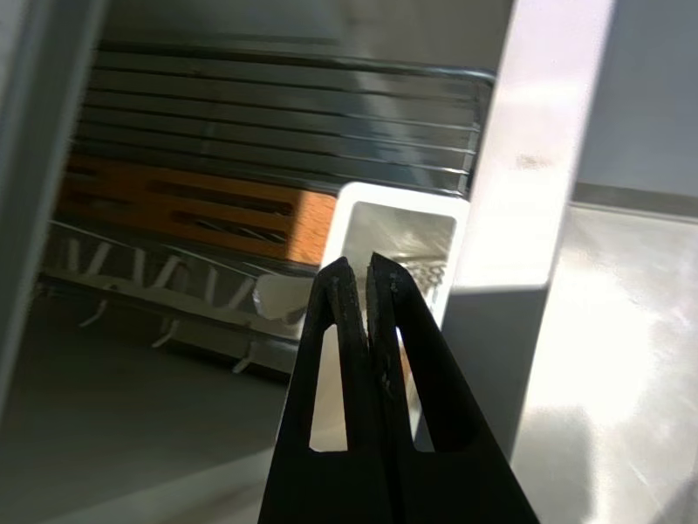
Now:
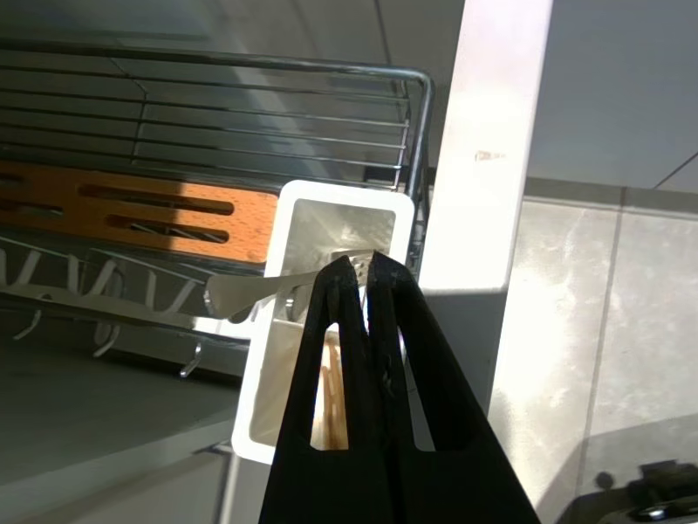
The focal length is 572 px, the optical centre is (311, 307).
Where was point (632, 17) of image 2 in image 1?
out of view
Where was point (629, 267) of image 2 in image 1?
out of view
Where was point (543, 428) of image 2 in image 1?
[645, 461]
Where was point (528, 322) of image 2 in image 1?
[634, 347]
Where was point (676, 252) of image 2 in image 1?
out of view
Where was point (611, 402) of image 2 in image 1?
out of view
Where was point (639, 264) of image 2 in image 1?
out of view
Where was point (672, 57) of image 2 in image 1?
out of view
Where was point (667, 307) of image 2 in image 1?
out of view
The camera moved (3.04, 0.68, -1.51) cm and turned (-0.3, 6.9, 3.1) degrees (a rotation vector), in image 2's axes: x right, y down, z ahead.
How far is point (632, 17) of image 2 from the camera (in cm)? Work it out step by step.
Same point in image 1: out of view, so can't triangulate
Depth ≈ 40.2 cm
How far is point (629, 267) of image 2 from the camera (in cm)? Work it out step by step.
Same point in image 1: out of view, so can't triangulate
Depth ≈ 84.2 cm
